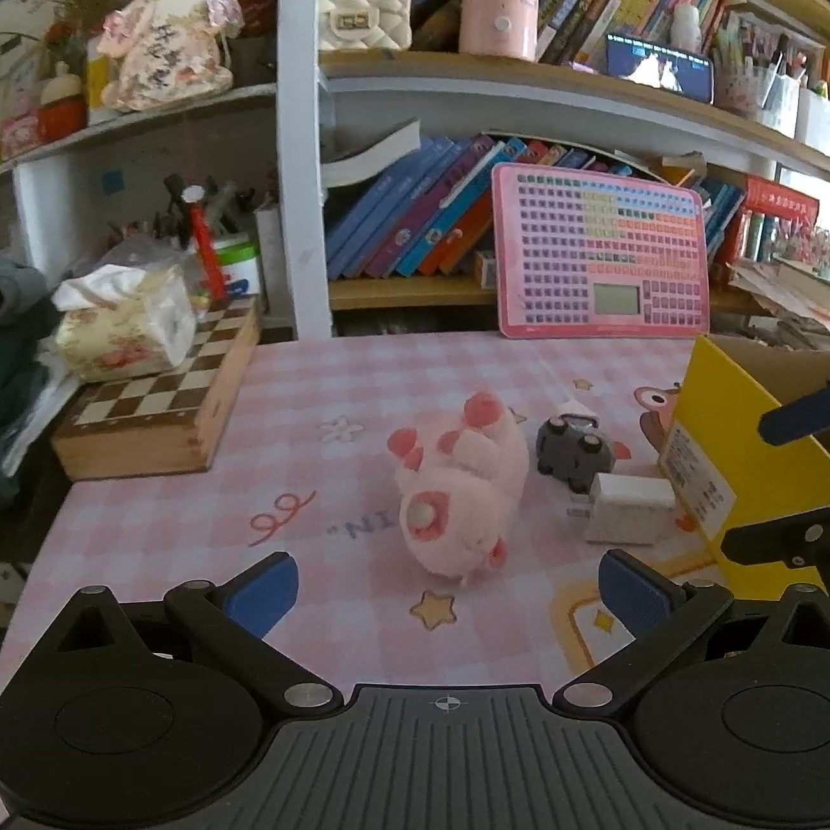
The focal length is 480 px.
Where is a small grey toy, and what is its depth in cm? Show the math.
Position in the image: (574, 451)
Edges: (575, 414), (575, 492)
Size in pixels = 492 - 414 = 78 px
Physical size ≈ 5.9 cm
Depth = focal length · physical size / size in pixels = 480 · 5.9 / 78 = 36.3 cm
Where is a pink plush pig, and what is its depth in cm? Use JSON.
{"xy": [460, 477], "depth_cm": 25.7}
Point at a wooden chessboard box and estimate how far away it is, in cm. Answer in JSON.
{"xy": [159, 424], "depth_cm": 31.6}
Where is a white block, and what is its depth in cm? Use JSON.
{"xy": [631, 508], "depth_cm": 28.2}
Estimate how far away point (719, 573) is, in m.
0.280
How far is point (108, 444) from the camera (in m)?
0.313
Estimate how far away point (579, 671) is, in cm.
22.9
